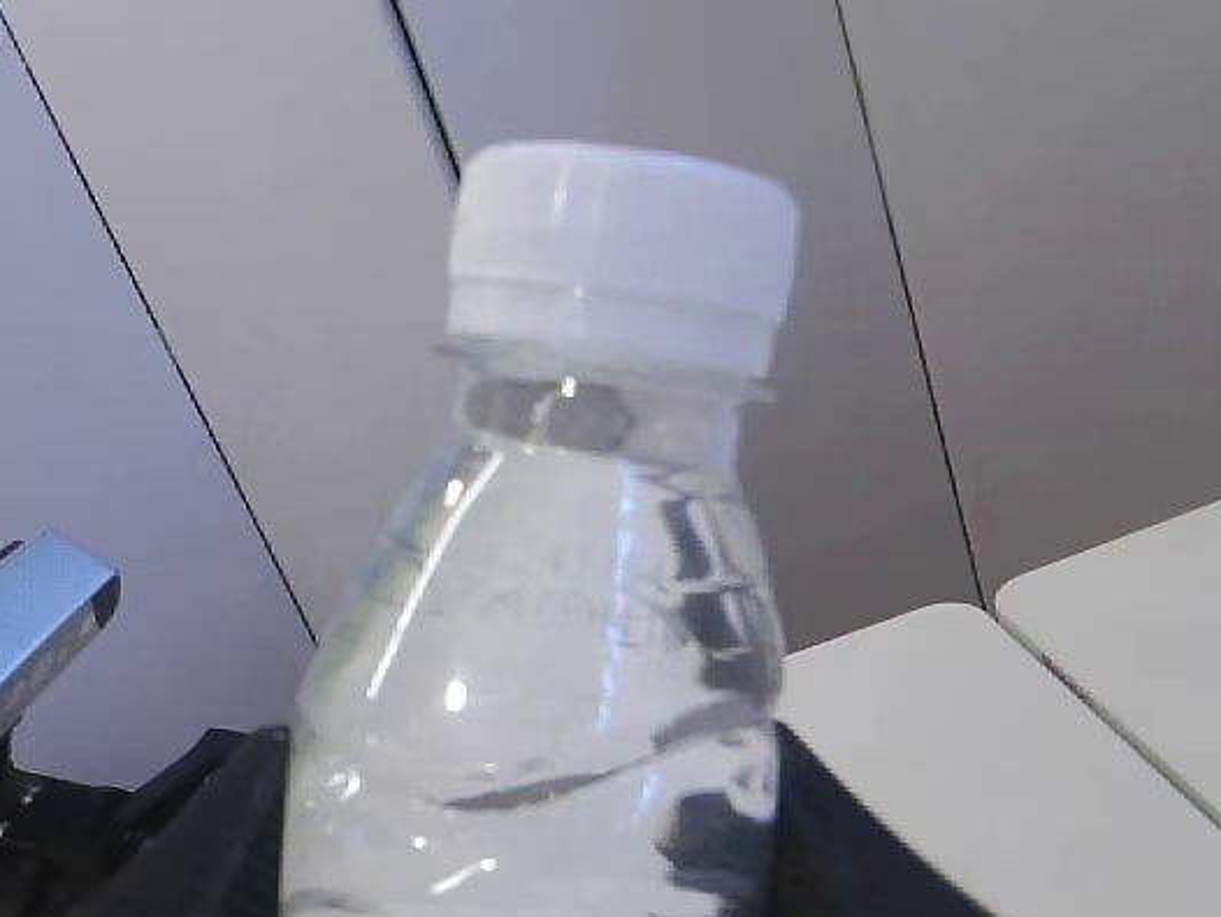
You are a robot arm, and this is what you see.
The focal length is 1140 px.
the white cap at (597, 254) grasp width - 18mm
